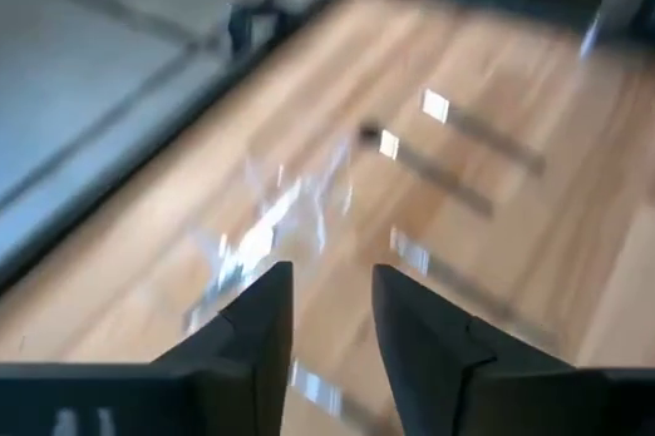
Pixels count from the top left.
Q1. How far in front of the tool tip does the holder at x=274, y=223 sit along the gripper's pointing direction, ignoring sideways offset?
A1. About 245 millimeters.

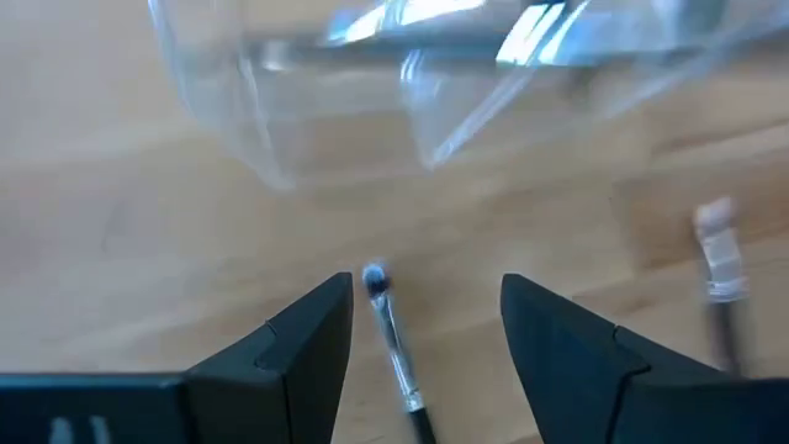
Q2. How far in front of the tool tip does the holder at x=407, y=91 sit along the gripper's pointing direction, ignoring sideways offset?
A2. About 54 millimeters.

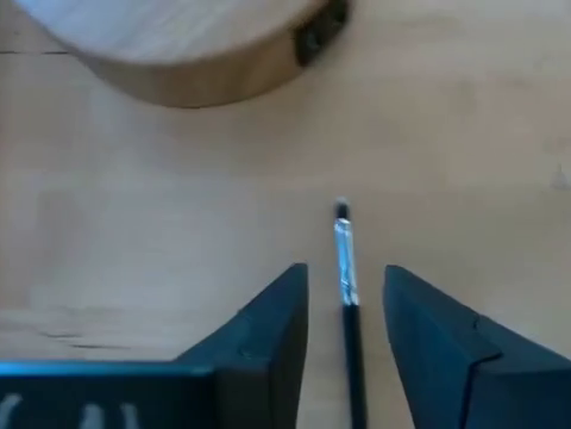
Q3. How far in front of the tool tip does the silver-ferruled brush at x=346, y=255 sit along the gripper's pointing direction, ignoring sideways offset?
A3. About 35 millimeters.

